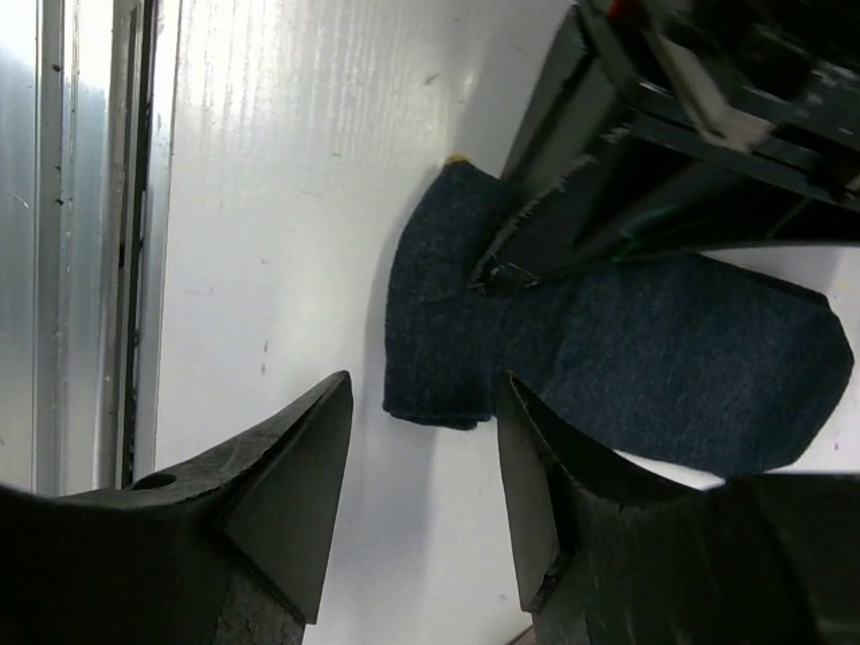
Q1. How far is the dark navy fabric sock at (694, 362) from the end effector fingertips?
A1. Around 12.2 centimetres.

